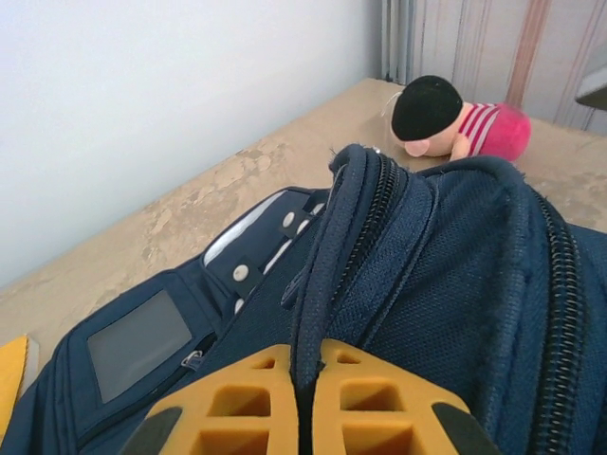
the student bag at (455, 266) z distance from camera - 108 mm
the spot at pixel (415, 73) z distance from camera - 760 mm
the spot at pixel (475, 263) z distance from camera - 106 mm
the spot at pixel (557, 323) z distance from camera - 91 mm
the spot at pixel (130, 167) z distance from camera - 560 mm
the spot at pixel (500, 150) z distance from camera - 463 mm
